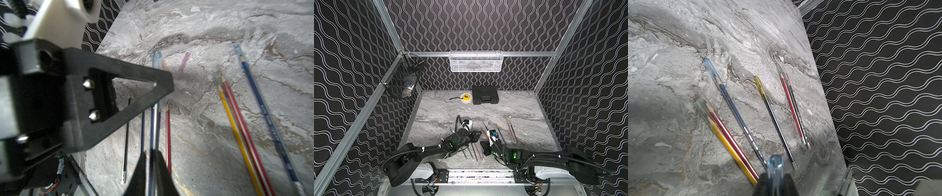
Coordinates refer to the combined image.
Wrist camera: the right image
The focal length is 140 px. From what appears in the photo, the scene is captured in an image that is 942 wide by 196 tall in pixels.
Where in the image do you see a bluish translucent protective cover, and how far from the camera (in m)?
(775,165), 0.087 m

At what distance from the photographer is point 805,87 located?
1.597 feet

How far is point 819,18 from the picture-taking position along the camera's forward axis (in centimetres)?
72.2

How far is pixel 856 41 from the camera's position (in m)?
0.619

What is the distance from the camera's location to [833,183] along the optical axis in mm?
443

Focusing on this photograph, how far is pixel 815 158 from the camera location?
399 millimetres

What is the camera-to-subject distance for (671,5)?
0.190m

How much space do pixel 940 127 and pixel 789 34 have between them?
556mm

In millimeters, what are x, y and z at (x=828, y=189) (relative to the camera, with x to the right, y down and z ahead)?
(121, 242, 403)

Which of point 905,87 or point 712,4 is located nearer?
point 712,4

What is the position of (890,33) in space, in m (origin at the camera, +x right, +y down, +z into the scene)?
(0.385, -0.220, 0.554)

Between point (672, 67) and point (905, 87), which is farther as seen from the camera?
point (905, 87)

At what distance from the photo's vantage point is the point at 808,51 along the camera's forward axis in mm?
625

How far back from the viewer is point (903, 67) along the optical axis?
1.732ft

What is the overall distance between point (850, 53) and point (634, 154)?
694 millimetres

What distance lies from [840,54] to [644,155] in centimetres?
69.0

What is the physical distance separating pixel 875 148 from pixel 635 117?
2.238 feet

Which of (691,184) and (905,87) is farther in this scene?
(905,87)
